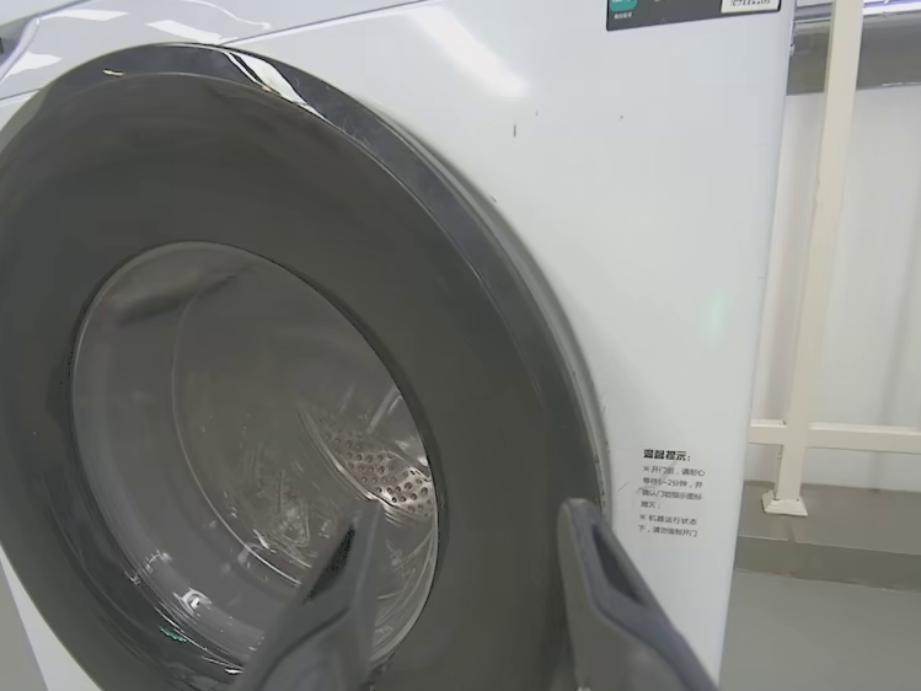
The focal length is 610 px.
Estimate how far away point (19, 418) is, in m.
0.42
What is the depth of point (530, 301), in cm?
24.6
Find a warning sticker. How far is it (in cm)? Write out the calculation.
Position in the image: (669, 502)
Edges: (637, 491), (703, 495)
Apparent span = sqrt((703 - 637)**2 + (495 - 491)**2) = 66 px
Actual span ~ 3.1 cm
Distance = focal length * actual span / apparent span = 610 * 3.1 / 66 = 28.7 cm
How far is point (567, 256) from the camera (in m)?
0.28
